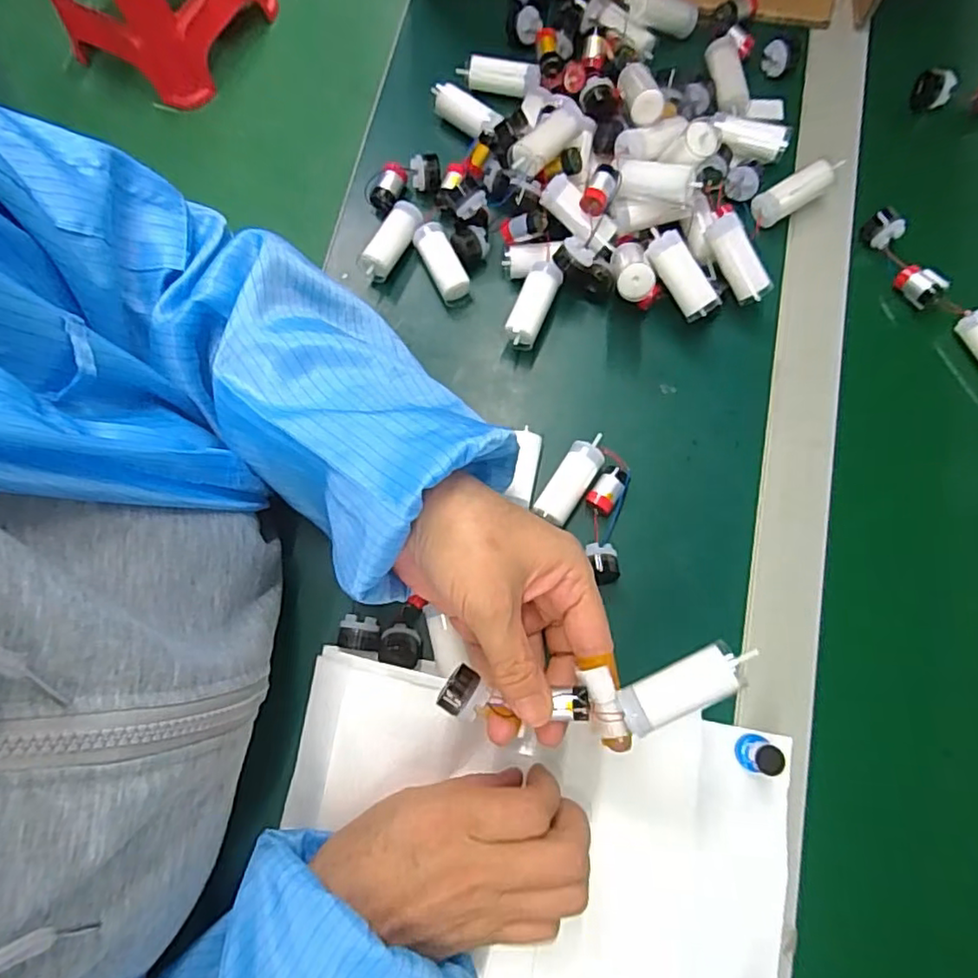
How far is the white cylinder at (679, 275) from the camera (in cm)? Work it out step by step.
Endpoints: (656, 236), (707, 315)
Real size ≈ 5.5 cm
Size in the image = √((707 − 656)² + (315 − 236)²) = 94 px
Focal length ≈ 610 px
Depth = focal length × real size ÷ size in the image = 610 × 5.5 ÷ 94 = 35.7 cm
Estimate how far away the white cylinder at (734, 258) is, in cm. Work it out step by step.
Endpoints: (715, 213), (759, 301)
Real size ≈ 5.9 cm
Size in the image = √((759 − 715)² + (301 − 213)²) = 98 px
Depth = focal length × real size ÷ size in the image = 610 × 5.9 ÷ 98 = 36.7 cm
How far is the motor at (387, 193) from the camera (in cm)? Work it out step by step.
Endpoints: (405, 168), (375, 213)
Real size ≈ 3.6 cm
Size in the image = √((405 − 375)² + (213 − 168)²) = 54 px
Depth = focal length × real size ÷ size in the image = 610 × 3.6 ÷ 54 = 40.7 cm
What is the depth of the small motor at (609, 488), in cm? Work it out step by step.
Endpoints: (623, 470), (595, 511)
Real size ≈ 2.9 cm
Size in the image = √((623 − 595)² + (511 − 470)²) = 50 px
Depth = focal length × real size ÷ size in the image = 610 × 2.9 ÷ 50 = 35.4 cm
